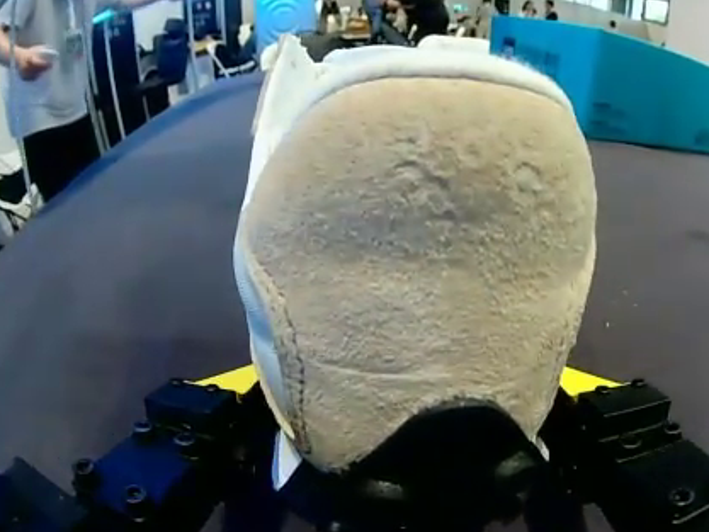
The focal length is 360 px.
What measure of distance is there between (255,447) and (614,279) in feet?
0.647

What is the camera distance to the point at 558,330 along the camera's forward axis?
57 mm

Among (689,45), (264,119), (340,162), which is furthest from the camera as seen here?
(689,45)

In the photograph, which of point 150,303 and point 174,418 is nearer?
point 174,418

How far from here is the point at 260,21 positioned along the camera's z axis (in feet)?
8.566

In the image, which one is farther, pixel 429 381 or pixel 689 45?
pixel 689 45

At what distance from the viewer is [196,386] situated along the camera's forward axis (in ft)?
0.266

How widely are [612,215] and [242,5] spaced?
5.565m

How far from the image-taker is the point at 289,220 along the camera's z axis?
55mm

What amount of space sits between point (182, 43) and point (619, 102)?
315.4cm

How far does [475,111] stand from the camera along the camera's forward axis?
0.044 metres

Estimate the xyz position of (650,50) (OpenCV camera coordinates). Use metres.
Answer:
(0.335, -0.249, 0.249)

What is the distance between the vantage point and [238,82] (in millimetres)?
708

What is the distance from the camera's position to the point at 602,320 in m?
0.146

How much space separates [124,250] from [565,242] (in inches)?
10.37

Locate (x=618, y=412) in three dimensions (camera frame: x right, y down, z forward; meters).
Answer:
(0.055, 0.034, 0.057)

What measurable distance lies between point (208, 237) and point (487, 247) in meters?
0.211

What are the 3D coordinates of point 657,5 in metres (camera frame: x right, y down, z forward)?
(4.700, -4.153, 2.965)

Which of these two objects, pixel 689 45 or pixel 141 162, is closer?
pixel 141 162

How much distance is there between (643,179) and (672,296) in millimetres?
181

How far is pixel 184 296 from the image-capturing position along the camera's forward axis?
183mm

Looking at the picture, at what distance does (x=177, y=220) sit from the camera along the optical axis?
24.6cm

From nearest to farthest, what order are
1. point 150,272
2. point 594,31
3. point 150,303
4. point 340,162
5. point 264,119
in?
point 340,162 < point 264,119 < point 150,303 < point 150,272 < point 594,31
